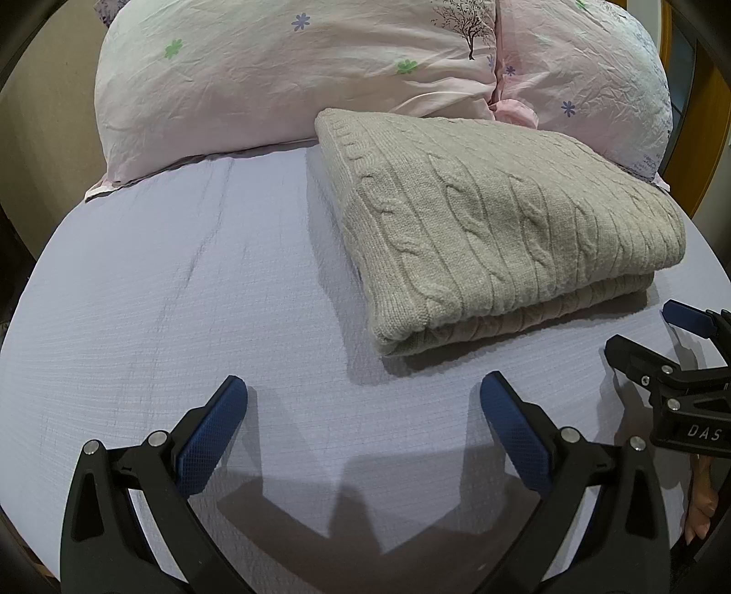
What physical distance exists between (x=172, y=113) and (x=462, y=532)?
39.3 cm

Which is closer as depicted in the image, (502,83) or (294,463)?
(294,463)

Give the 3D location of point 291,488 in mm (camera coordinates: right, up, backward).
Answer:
(-30, -77, -99)

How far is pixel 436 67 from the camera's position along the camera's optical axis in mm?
213

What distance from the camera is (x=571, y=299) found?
126 mm

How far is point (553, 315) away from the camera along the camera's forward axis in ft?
0.425

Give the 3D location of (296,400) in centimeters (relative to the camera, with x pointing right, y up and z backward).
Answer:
(-3.0, -4.3, -12.1)

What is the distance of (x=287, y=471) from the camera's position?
0.103m

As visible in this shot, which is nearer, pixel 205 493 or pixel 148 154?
pixel 205 493

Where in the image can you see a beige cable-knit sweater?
[503, 229]

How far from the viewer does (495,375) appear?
10.8 cm

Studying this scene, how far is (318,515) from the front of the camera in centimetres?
9.3

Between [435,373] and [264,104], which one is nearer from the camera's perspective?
[435,373]

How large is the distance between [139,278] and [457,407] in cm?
22.1

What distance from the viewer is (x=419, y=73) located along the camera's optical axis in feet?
0.707

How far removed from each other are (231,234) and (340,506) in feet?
0.582

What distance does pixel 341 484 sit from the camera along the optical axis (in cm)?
10.1

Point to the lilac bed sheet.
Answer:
[183, 297]

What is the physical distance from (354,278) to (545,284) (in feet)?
0.328
